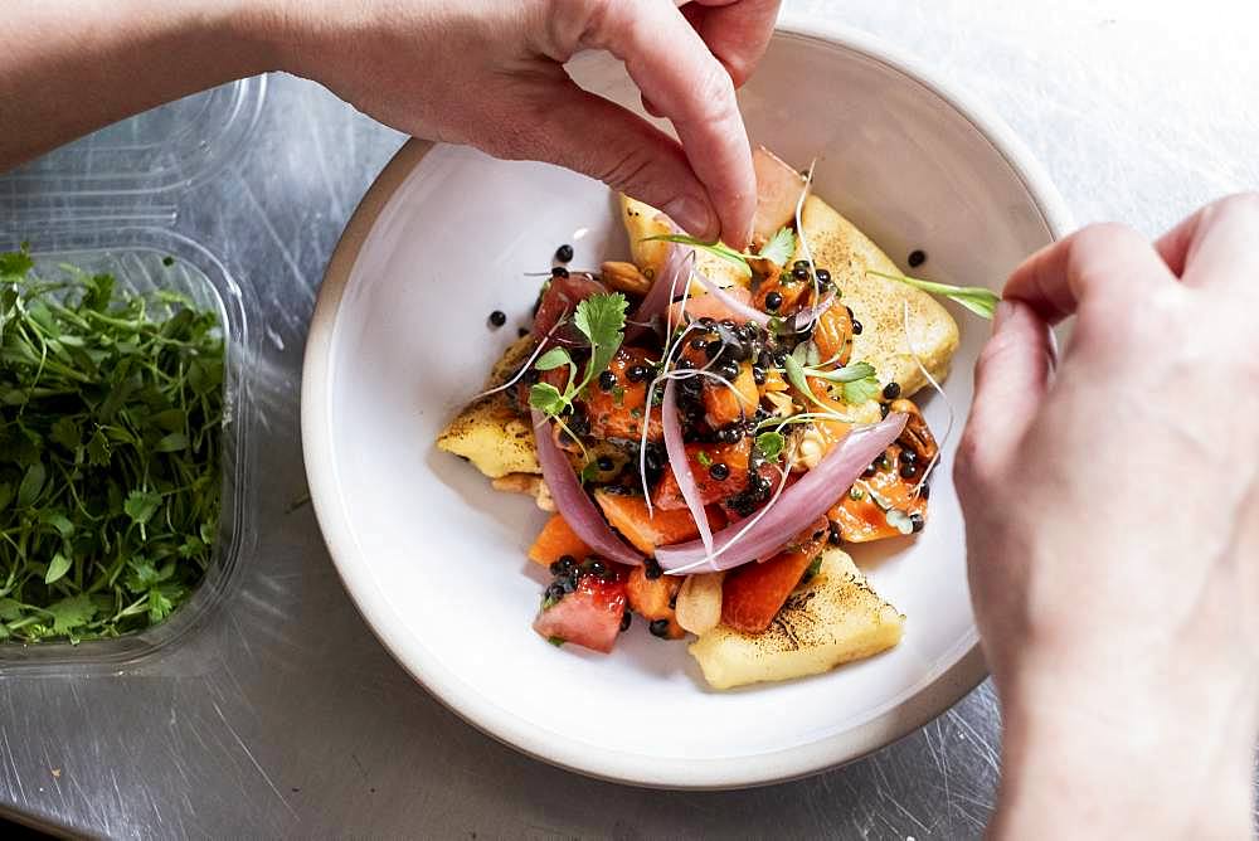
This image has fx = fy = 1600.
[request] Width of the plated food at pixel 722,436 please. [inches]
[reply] About 6.2in
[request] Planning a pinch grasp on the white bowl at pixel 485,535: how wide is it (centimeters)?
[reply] About 25.0cm
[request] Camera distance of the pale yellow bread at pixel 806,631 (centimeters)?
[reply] About 49.0cm
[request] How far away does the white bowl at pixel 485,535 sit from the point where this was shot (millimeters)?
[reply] About 529mm
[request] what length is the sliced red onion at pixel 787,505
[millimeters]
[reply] About 86mm
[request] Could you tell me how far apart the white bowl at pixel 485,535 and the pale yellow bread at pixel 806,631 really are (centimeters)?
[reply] About 11.3cm
